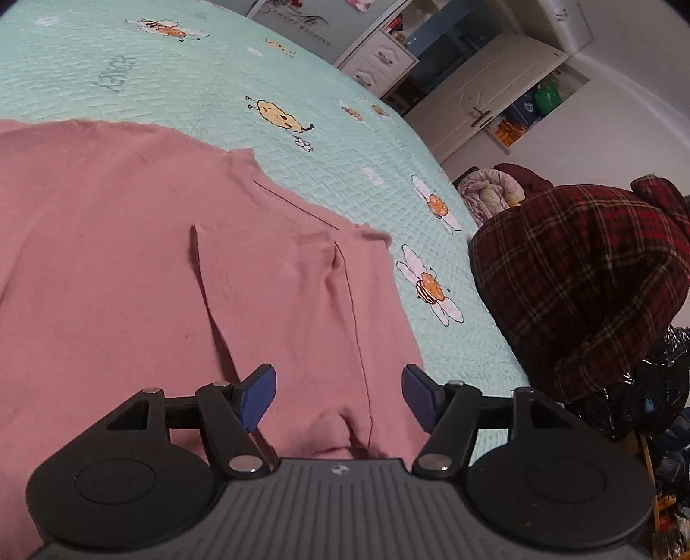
Camera distance of the bed at (216,86)? Answer in centimetres. Round it. Tell me briefly.

Roughly 38 centimeters from the viewpoint.

Camera distance of the plaid red cloth at (582,280)? Answer in centimetres. Round it. Tell me briefly.

Roughly 49 centimeters from the viewpoint.

Camera distance of the pink garment at (151,267)? Answer in centimetres. Round it. Tell me briefly.

Roughly 19 centimeters from the viewpoint.

Camera distance of the surface at (404,266)? Answer in centimetres. Round it. Tell me briefly.

Roughly 44 centimeters from the viewpoint.

Camera distance of the surface at (426,249)? Answer in centimetres. Round it. Tell me briefly.

Roughly 54 centimeters from the viewpoint.

